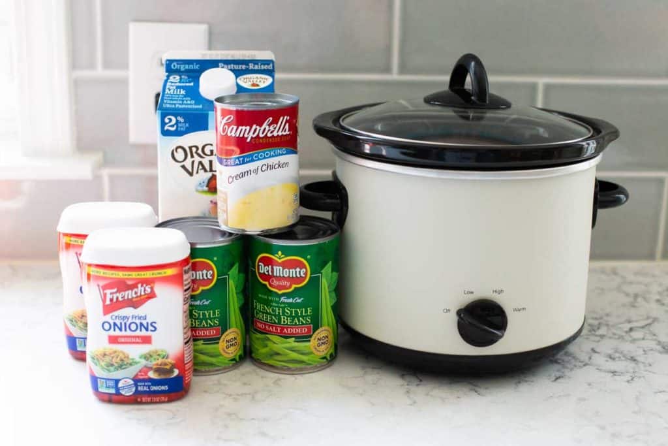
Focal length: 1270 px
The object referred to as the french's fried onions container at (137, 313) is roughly 13.9 centimeters long.
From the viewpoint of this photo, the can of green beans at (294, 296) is 106.8 centimeters away.
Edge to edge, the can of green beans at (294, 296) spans 7.3 centimeters.
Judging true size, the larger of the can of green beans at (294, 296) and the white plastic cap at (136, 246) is the can of green beans.
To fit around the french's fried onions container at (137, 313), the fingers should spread 7.9 centimeters.
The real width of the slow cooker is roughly 25.3 centimeters.
